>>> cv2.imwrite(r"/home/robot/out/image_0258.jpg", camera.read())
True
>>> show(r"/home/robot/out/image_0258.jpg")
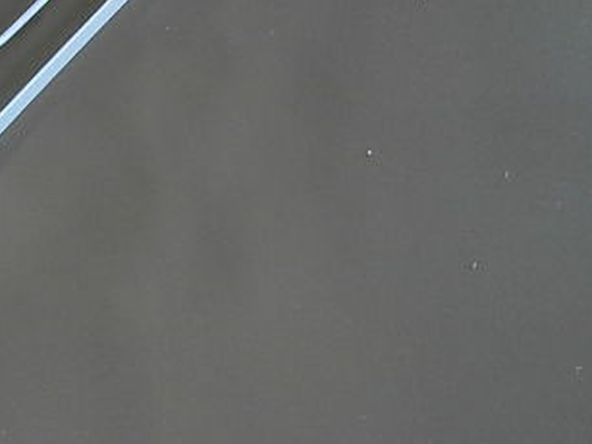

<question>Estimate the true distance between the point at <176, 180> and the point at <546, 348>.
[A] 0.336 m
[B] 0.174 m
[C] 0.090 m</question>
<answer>B</answer>
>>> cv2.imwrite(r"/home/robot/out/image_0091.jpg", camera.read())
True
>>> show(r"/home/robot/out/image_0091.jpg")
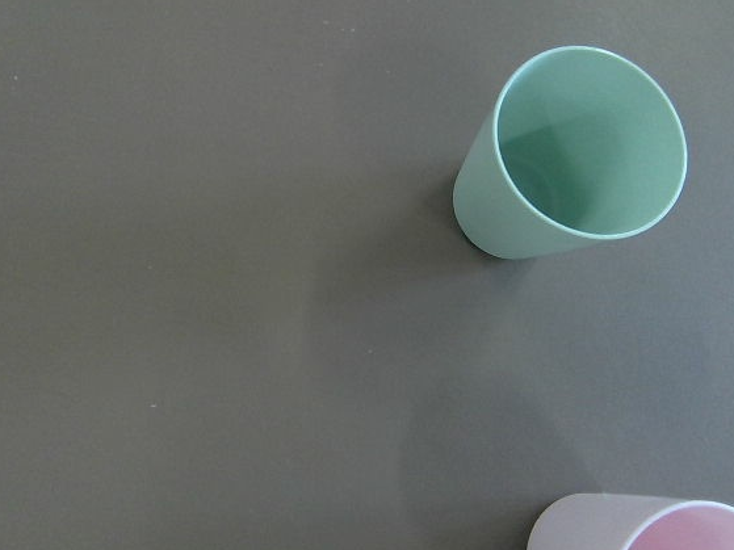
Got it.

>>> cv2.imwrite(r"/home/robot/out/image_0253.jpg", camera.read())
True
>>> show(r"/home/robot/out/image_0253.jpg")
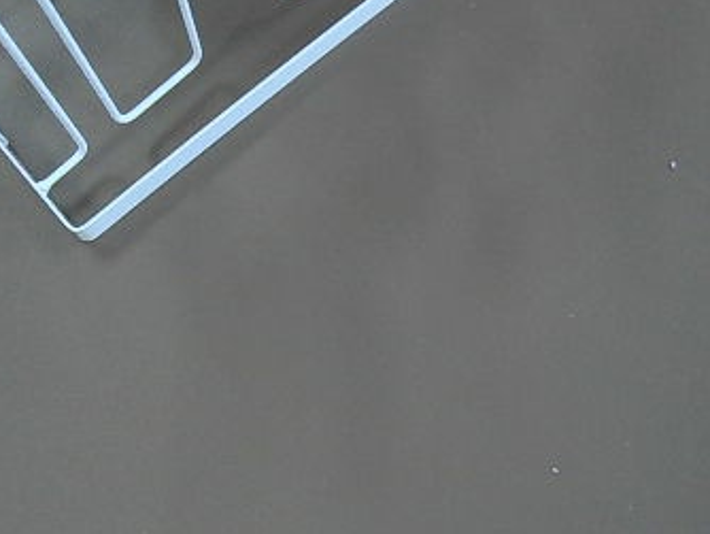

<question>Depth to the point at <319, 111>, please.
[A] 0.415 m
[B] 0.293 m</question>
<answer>A</answer>
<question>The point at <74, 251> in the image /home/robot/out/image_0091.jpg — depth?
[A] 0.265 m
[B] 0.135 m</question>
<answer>A</answer>
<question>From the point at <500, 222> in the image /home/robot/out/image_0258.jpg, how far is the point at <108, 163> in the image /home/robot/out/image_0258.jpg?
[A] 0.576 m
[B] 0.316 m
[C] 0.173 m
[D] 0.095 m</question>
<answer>C</answer>
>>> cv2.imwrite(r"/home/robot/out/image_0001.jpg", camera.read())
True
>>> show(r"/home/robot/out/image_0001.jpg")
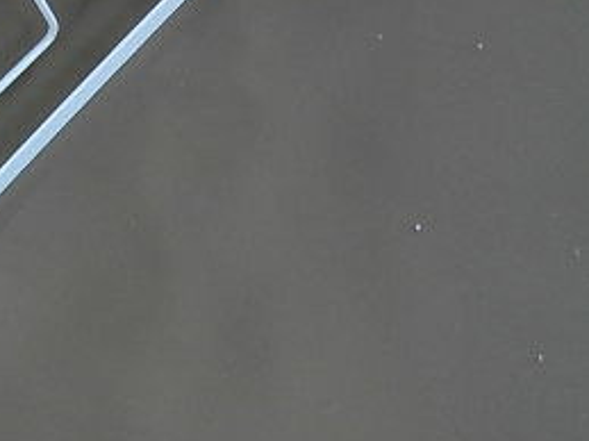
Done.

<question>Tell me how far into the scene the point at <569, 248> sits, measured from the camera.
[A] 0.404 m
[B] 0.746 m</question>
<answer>A</answer>
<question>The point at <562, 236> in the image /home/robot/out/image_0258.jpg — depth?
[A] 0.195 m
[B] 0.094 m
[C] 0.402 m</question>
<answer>C</answer>
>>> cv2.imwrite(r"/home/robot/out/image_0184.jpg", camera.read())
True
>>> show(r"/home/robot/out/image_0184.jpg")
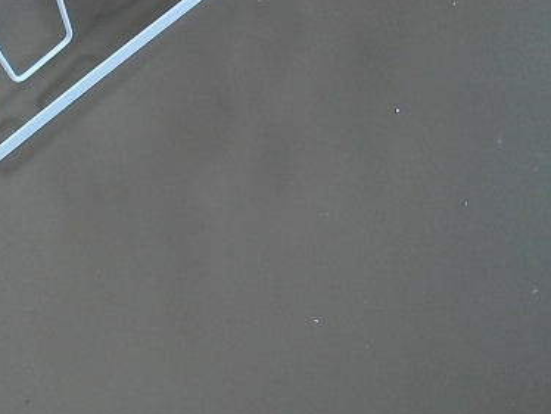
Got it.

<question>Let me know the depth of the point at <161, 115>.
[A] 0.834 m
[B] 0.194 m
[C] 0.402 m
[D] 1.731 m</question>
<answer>C</answer>
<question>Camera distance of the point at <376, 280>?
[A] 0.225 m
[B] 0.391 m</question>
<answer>B</answer>
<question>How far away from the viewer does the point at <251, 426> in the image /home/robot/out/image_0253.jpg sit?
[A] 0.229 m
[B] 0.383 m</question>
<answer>B</answer>
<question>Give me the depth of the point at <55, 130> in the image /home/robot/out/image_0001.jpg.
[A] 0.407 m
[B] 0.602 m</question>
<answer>A</answer>
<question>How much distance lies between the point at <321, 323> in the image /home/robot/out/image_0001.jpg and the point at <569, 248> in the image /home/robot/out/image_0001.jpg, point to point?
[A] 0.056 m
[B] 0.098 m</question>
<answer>B</answer>
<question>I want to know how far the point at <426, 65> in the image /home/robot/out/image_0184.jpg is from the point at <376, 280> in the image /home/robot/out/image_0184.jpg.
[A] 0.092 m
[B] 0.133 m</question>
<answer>B</answer>
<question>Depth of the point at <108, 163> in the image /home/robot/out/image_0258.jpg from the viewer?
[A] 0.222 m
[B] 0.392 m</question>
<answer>B</answer>
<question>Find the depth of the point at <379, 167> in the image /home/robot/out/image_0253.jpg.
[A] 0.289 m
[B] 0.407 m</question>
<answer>B</answer>
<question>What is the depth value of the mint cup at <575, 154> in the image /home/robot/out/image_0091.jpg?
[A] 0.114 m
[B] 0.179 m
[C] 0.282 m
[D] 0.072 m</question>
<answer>C</answer>
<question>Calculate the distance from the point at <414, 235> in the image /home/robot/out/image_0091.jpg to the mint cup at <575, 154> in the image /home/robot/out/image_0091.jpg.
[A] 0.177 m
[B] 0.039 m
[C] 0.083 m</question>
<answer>C</answer>
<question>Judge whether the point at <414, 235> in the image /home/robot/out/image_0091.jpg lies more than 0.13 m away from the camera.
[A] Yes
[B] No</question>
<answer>A</answer>
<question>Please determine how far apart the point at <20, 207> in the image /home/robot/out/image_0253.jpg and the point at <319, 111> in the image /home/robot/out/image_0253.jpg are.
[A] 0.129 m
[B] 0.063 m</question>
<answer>A</answer>
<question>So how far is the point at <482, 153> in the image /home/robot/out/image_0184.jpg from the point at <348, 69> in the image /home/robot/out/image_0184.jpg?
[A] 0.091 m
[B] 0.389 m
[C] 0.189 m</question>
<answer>A</answer>
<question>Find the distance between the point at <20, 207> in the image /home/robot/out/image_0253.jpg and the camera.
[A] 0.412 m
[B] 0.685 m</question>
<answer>A</answer>
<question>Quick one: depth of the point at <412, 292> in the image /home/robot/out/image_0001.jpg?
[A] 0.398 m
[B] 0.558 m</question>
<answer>A</answer>
